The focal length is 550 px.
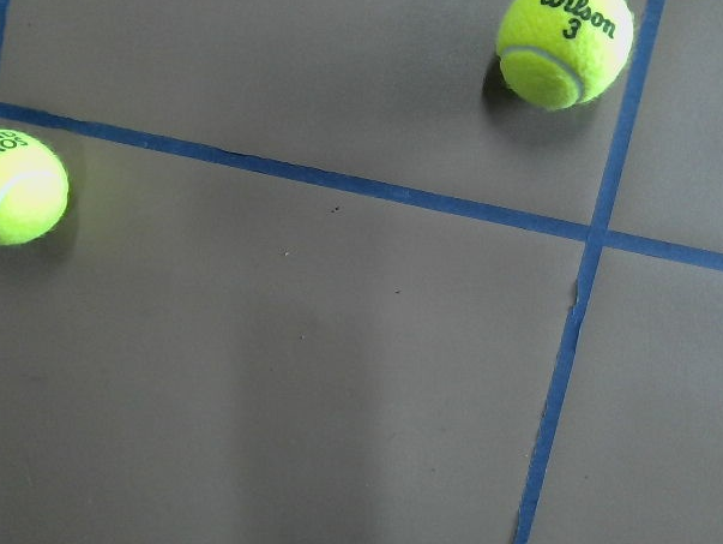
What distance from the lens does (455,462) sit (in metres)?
0.35

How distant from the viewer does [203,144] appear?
353mm

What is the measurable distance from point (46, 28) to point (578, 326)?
387 millimetres

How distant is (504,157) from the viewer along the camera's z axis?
1.102 feet

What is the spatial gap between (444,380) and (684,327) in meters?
0.15

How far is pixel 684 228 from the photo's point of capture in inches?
12.94

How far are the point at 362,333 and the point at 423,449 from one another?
8.3cm

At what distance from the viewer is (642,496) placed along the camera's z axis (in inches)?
13.39

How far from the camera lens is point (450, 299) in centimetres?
34.4

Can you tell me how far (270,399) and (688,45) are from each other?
332 mm

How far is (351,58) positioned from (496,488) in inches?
11.12

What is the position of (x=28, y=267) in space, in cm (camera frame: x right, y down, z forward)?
(-22.1, -0.3, 36.9)

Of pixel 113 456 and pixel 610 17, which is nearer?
pixel 610 17

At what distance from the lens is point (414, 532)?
355mm

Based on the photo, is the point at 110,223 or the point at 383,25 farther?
the point at 110,223

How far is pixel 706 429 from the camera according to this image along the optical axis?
33.4 centimetres

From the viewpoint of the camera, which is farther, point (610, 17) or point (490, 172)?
point (490, 172)

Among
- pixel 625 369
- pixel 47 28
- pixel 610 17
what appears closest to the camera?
pixel 610 17

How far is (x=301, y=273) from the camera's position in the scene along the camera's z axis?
1.154 ft

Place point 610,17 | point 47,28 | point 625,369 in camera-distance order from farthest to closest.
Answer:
point 47,28, point 625,369, point 610,17

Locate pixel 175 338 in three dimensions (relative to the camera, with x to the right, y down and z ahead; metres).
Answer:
(-0.121, 0.043, 0.362)

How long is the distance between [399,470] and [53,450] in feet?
0.77

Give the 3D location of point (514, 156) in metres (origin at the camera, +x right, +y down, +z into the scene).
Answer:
(0.093, -0.070, 0.335)
